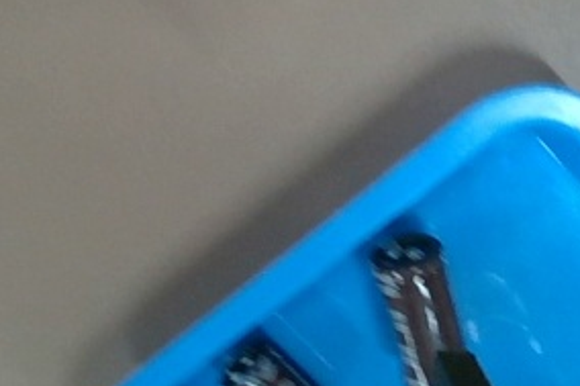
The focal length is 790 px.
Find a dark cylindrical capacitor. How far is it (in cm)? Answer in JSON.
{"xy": [411, 260], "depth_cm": 30.9}
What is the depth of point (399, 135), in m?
0.32
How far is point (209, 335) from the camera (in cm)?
31.5
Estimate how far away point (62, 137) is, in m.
0.33
